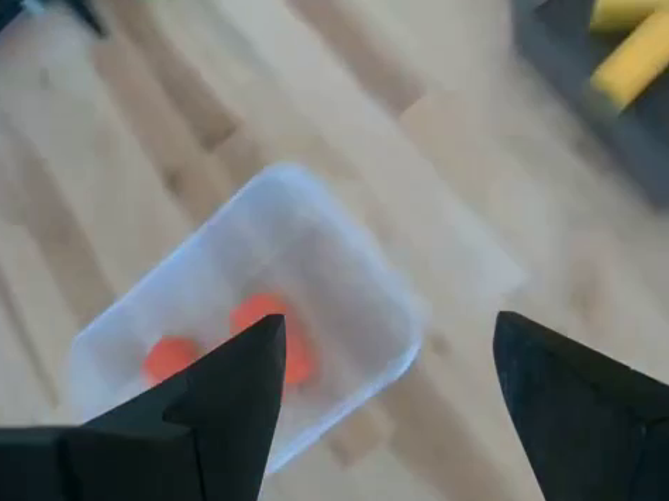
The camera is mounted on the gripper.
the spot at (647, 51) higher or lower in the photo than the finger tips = Higher.
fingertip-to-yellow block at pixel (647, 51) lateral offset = Right 167 mm.
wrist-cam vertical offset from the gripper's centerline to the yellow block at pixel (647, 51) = Up 76 mm.
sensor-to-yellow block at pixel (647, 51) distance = 270 mm.
